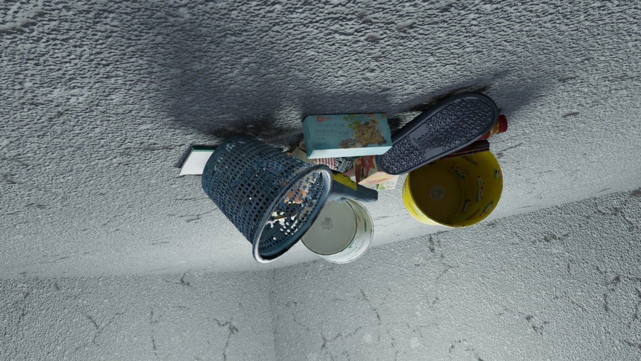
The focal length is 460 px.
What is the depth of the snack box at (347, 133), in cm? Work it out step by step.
Endpoints: (303, 137), (390, 133)
Physical size ≈ 17.6 cm
Size in the image = √((390 - 303)² + (137 - 133)²) = 87 px
Distance = focal length × physical size / size in the image = 460 × 17.6 / 87 = 93.1 cm
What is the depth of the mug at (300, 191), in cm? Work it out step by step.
Endpoints: (300, 142), (301, 202)
Physical size ≈ 13.8 cm
Size in the image = √((301 - 300)² + (202 - 142)²) = 60 px
Distance = focal length × physical size / size in the image = 460 × 13.8 / 60 = 105.8 cm
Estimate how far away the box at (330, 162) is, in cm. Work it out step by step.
Endpoints: (297, 148), (353, 168)
Physical size ≈ 13.5 cm
Size in the image = √((353 - 297)² + (168 - 148)²) = 59 px
Distance = focal length × physical size / size in the image = 460 × 13.5 / 59 = 105.3 cm
